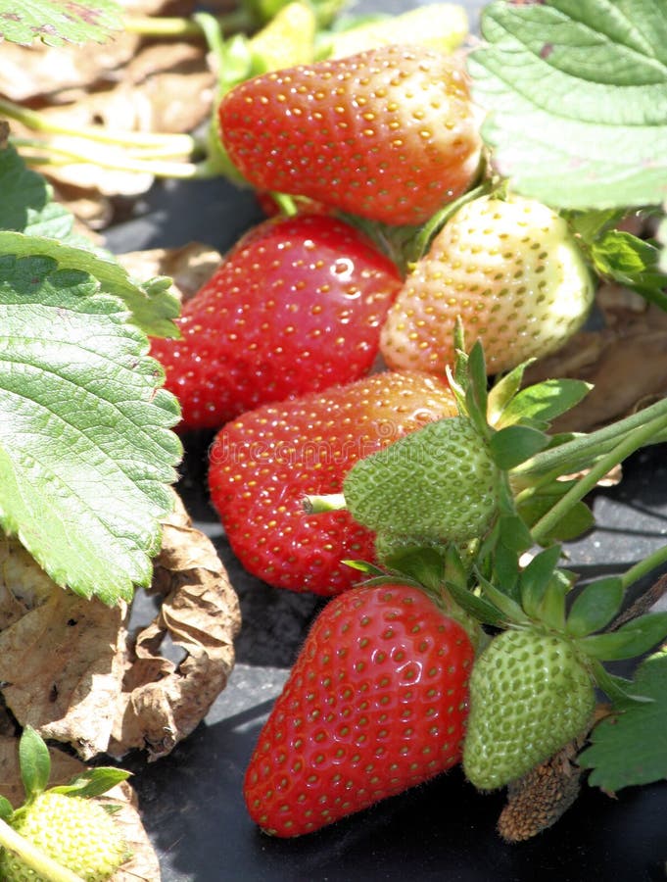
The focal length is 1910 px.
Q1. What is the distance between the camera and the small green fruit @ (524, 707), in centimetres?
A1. 26.6 cm.

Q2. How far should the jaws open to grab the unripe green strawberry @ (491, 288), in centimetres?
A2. 2.6 cm.

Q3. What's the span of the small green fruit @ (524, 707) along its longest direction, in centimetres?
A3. 2.4 cm.

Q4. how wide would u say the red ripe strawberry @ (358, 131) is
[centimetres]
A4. 2.7 cm.

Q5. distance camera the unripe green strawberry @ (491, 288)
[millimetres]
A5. 313 mm.

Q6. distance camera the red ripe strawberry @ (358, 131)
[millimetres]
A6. 320 mm.

